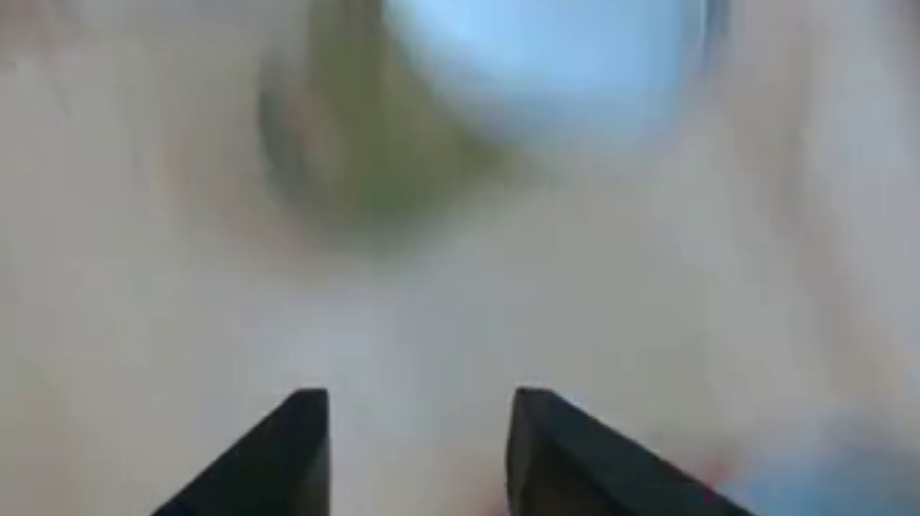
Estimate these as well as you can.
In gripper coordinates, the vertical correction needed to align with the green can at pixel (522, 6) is 4.6 cm up.
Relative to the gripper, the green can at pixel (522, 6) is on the right.
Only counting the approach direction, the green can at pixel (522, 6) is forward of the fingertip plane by 5.4 cm.
